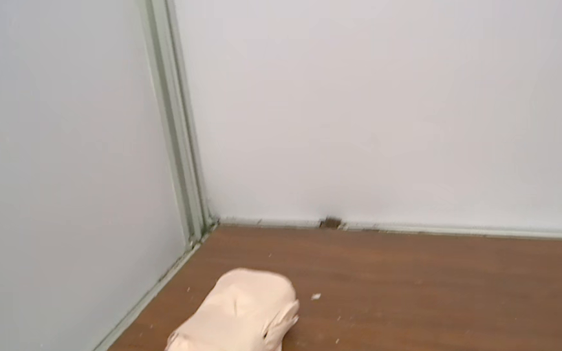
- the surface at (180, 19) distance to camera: 54 centimetres
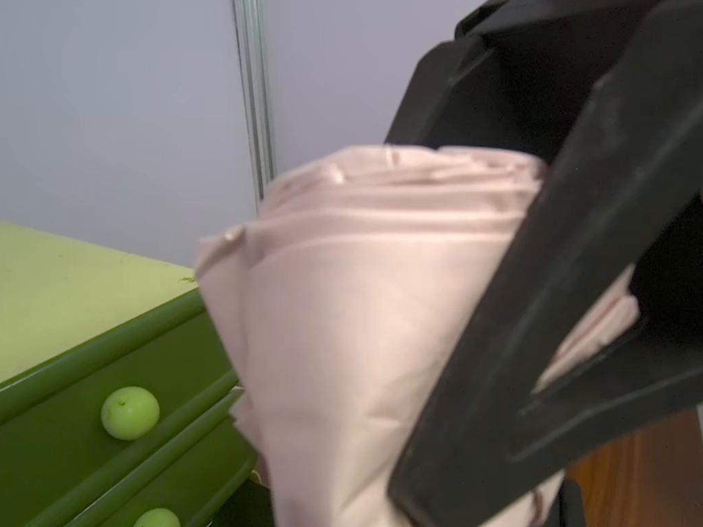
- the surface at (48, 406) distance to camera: 21 centimetres
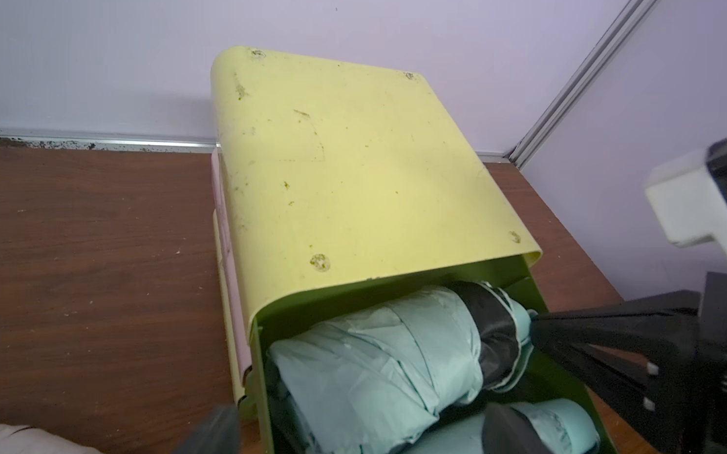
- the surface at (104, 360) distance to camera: 29 centimetres
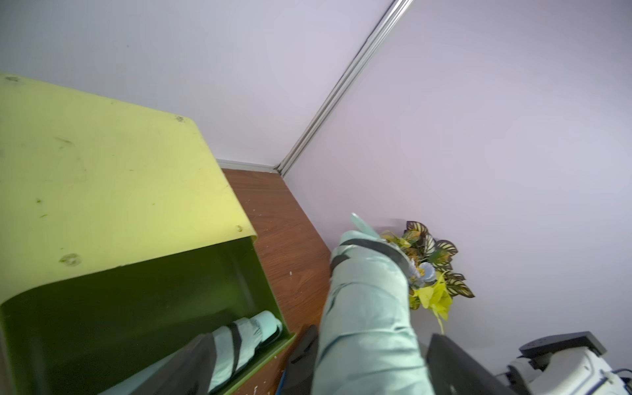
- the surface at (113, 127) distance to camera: 22 centimetres
